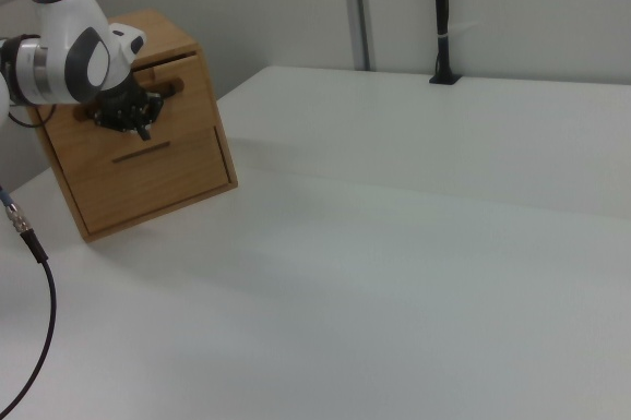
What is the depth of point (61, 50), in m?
0.943
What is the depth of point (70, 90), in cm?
95.5
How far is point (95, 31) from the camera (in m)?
1.004
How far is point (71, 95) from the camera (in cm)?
96.1
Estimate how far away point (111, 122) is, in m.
1.204
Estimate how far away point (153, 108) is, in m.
1.208
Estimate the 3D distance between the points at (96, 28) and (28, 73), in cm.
12.5
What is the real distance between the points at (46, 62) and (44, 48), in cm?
2.3
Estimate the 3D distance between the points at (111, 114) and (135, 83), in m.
0.082
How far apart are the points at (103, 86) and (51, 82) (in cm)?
14.2
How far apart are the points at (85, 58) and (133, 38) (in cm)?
16.6
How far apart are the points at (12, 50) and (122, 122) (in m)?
0.289
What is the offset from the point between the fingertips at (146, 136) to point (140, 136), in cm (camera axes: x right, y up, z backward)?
-0.8, -0.2, 1.5
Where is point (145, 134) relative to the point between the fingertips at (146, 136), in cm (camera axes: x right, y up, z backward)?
0.4, 0.2, 2.1
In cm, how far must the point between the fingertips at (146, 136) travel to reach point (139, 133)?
2.4
